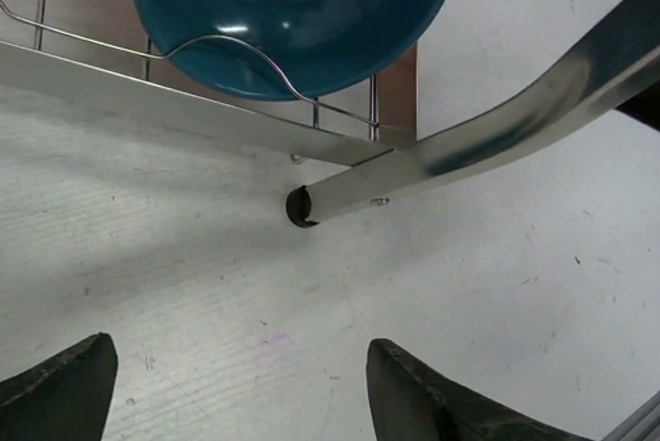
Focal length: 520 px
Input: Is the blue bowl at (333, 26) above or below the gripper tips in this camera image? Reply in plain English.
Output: In the camera image, the blue bowl at (333, 26) is above the gripper tips.
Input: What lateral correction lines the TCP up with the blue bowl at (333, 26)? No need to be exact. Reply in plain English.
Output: The left/right gap between the gripper fingers and the blue bowl measures 4 cm to the right.
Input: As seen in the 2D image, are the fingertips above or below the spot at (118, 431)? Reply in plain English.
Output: In the 2D image, the fingertips are above the spot at (118, 431).
